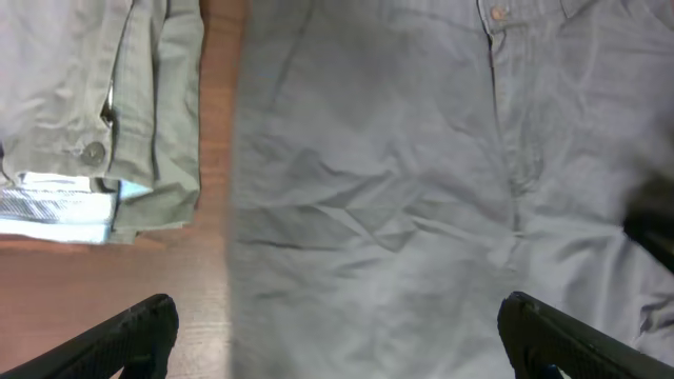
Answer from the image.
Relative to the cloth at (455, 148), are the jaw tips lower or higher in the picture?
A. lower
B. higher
A.
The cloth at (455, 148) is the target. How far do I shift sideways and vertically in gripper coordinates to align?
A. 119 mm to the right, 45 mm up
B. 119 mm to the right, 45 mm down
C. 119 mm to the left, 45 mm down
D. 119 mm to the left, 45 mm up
B.
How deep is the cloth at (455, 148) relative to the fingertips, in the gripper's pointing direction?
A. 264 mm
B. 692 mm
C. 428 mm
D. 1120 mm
A.
